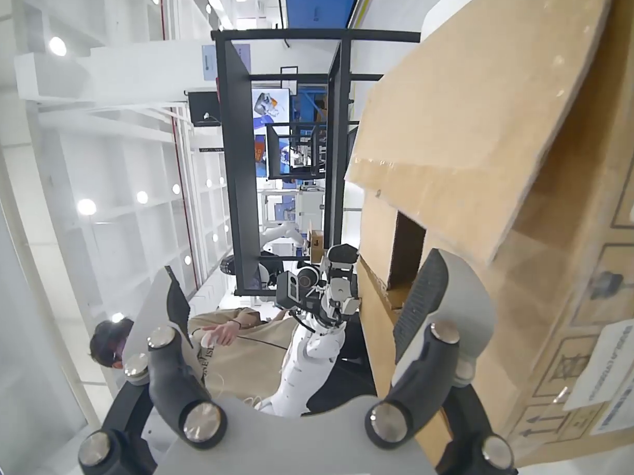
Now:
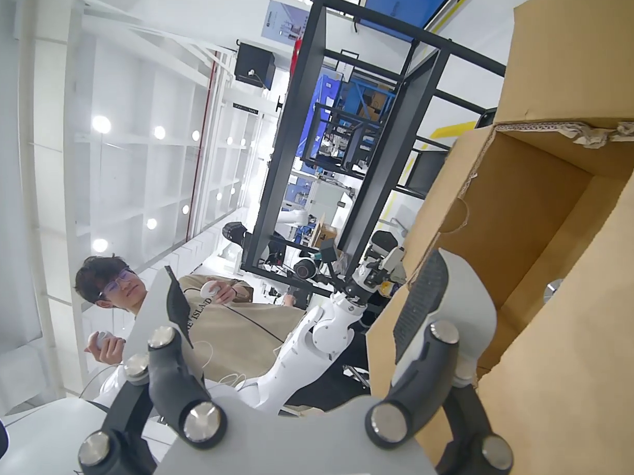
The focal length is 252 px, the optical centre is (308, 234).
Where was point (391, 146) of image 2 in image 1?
[335, 140]
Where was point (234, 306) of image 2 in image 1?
[243, 334]
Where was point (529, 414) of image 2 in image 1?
hidden
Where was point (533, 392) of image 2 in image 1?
hidden
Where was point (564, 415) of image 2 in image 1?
hidden
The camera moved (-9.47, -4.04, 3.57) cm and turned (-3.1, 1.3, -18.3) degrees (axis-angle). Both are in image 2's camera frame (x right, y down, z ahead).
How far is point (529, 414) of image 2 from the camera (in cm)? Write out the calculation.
Same point in image 1: hidden, so can't triangulate
Estimated depth ≈ 15.3 cm
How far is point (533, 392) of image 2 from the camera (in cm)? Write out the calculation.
Same point in image 1: hidden, so can't triangulate
Estimated depth ≈ 15.5 cm
